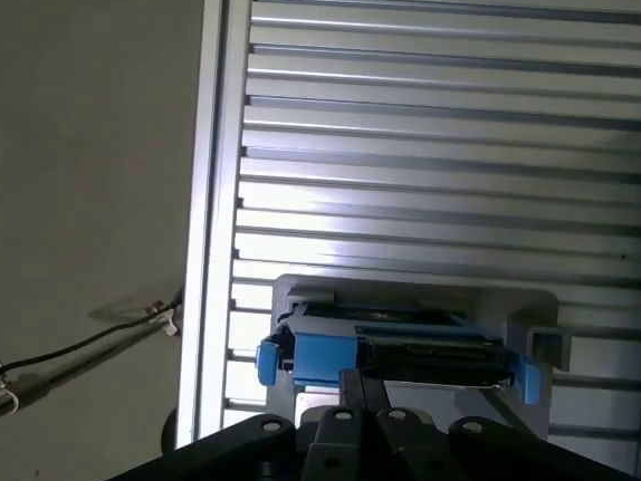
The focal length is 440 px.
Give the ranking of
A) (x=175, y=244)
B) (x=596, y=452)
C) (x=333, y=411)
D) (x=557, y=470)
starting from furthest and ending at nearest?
1. (x=175, y=244)
2. (x=596, y=452)
3. (x=333, y=411)
4. (x=557, y=470)

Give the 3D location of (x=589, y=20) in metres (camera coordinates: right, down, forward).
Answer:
(0.207, -0.170, 0.340)

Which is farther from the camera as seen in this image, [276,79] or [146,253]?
[146,253]

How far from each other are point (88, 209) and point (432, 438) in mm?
1245

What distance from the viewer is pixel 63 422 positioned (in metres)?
1.149

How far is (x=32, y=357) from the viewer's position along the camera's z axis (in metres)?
1.163

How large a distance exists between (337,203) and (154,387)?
0.988m

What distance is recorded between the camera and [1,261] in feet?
3.877

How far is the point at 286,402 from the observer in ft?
1.086

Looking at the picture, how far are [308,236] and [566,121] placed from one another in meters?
0.218

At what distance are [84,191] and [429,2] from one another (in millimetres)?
1080

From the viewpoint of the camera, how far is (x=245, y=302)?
34.9 cm

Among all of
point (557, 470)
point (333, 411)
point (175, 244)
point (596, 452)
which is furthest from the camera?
point (175, 244)

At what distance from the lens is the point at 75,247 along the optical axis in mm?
1160

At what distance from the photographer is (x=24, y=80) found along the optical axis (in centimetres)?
119.0

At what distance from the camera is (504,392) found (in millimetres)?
334

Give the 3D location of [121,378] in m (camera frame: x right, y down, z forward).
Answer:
(-0.518, 0.360, 1.137)

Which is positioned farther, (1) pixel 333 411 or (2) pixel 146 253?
(2) pixel 146 253

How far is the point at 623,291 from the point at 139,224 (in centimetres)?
107.4

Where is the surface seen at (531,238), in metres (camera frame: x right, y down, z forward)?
(0.163, -0.002, 0.340)

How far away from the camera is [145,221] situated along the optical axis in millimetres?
1143

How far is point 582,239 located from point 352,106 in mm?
206

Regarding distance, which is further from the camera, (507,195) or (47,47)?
(47,47)
